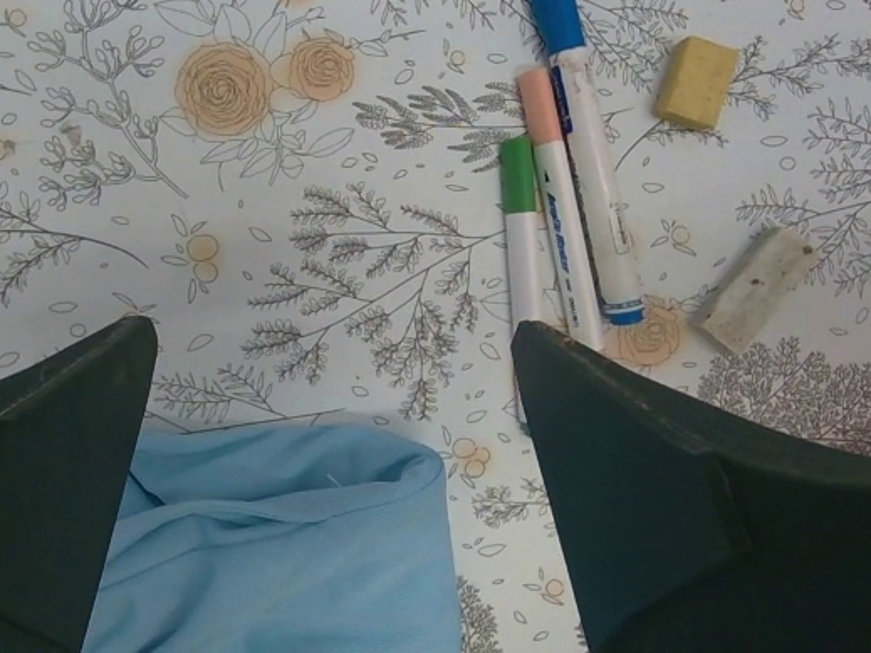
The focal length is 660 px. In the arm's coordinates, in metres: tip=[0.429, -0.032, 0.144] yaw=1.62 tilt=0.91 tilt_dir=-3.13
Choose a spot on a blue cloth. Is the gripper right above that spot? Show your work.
Blue cloth: at (287, 539)
Spot straight below the gripper: (323, 307)
Error right in the image ≈ -0.014 m
Error up in the image ≈ -0.081 m
Image right, in the arm's axes = (cos(yaw), sin(yaw)) = (cos(1.62), sin(1.62)) = (-0.049, 0.999)
Image up, in the arm's axes = (-sin(yaw), cos(yaw)) = (-0.999, -0.049)
Move = error right · image right + error up · image up = -0.014 · (-0.049, 0.999) + (-0.081) · (-0.999, -0.049) = (0.082, -0.010) m
Goal = tip + move = (0.429, -0.032) + (0.082, -0.010) = (0.511, -0.042) m
Length of the move = √(0.082² + (-0.010)²) = 0.083 m
Lined up (within 0.02 m)? 0.083 ≥ 0.02, so no
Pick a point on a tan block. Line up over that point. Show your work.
Tan block: at (697, 83)
Spot straight below the gripper: (323, 307)
Error right in the image ≈ 0.149 m
Error up in the image ≈ 0.091 m
Image right, in the arm's axes = (cos(yaw), sin(yaw)) = (cos(1.62), sin(1.62)) = (-0.049, 0.999)
Image up, in the arm's axes = (-sin(yaw), cos(yaw)) = (-0.999, -0.049)
Move = error right · image right + error up · image up = 0.149 · (-0.049, 0.999) + 0.091 · (-0.999, -0.049) = (-0.098, 0.144) m
Goal = tip + move = (0.429, -0.032) + (-0.098, 0.144) = (0.331, 0.112) m
Length of the move = √((-0.098)² + 0.144²) = 0.174 m
Lined up already (within 0.02 m)? 0.174 ≥ 0.02, so no
